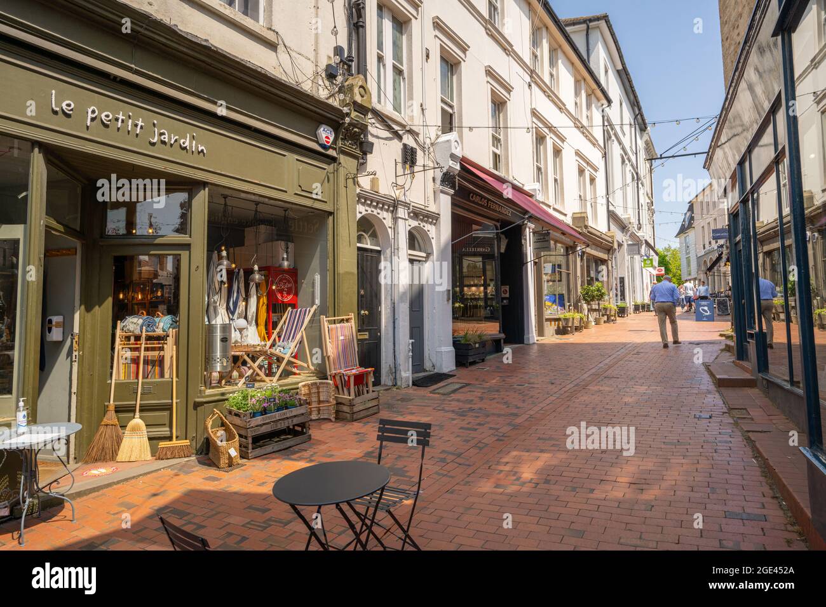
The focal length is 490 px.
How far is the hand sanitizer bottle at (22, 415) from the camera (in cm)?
386.6
